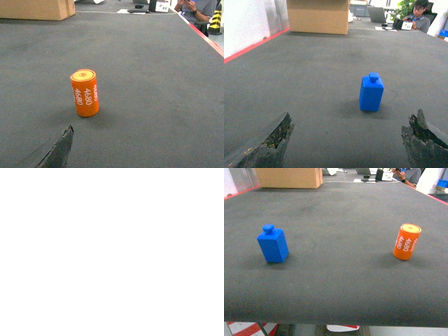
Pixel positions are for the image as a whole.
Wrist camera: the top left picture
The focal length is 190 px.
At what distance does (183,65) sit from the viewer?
591 millimetres

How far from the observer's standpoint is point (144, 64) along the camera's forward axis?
1.958 ft

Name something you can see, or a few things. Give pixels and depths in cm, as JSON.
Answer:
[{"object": "orange battery", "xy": [84, 93], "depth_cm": 34.5}]

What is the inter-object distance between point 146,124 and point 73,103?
162 millimetres

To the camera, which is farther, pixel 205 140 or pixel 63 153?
pixel 205 140

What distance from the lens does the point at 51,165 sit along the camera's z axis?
0.080 m

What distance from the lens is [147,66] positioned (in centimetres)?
58.5

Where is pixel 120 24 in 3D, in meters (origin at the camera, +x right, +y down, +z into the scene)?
(0.052, -0.346, 1.117)

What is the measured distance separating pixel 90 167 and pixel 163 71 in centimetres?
36.9

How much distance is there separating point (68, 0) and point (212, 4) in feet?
5.742

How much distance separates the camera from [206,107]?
389 mm

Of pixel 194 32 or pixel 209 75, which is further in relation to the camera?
pixel 194 32

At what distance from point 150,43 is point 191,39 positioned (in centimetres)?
20.9

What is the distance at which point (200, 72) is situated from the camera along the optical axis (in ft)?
1.799

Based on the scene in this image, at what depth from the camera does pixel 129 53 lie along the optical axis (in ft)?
2.275

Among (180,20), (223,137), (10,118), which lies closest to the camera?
(223,137)

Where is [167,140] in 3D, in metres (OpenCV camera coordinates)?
(0.095, 0.096, 0.313)

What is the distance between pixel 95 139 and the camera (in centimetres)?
32.2
